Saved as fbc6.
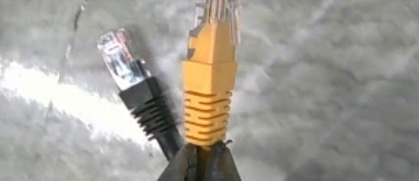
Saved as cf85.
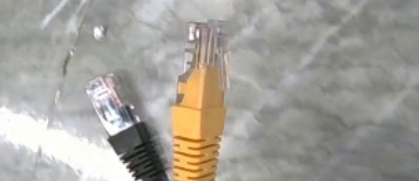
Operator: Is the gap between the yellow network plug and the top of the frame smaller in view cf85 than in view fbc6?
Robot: no
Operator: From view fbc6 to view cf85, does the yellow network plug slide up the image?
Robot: no
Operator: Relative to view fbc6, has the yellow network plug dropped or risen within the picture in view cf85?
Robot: dropped
